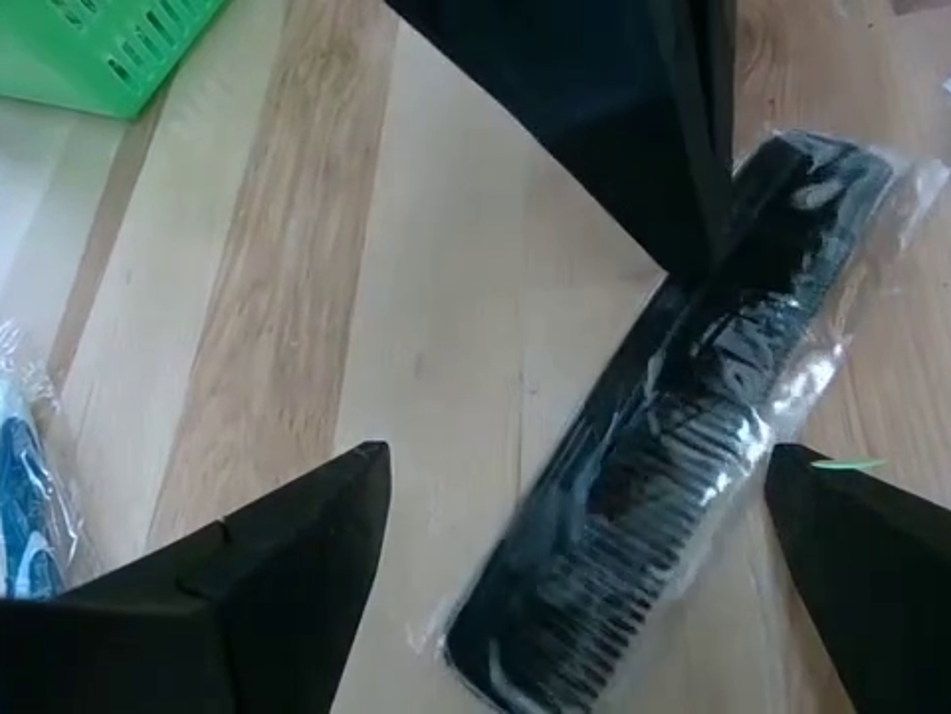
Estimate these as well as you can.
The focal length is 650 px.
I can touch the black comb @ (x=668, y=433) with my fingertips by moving 17 mm to the right, 1 mm up and 12 mm forward.
